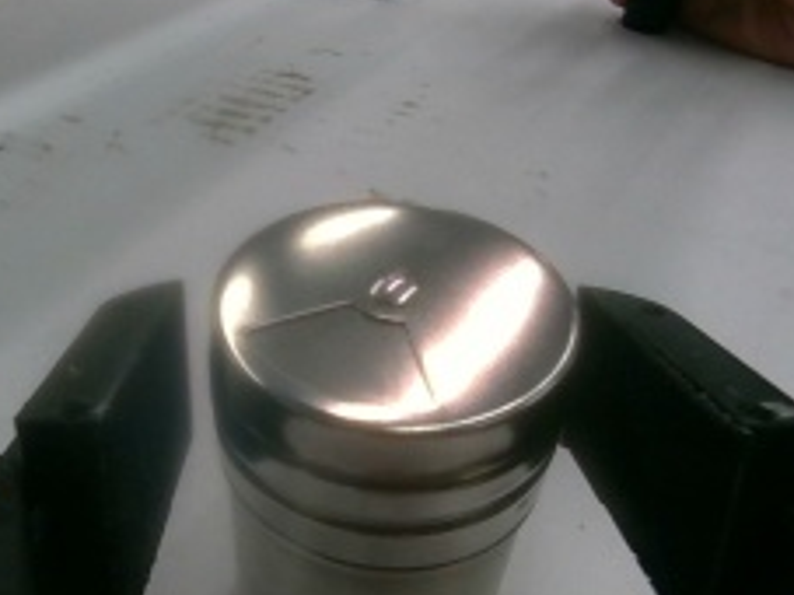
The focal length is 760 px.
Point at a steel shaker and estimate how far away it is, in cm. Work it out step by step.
Pixel: (393, 316)
Opposite edges: (225, 463), (539, 473)
Span in the image = √((539 − 225)² + (473 − 463)²) = 314 px
Real span ≈ 3.2 cm
Depth = focal length × real span ÷ span in the image = 760 × 3.2 ÷ 314 = 7.7 cm
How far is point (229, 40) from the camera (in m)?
0.362
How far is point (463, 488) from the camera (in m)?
0.070
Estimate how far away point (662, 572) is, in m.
0.078
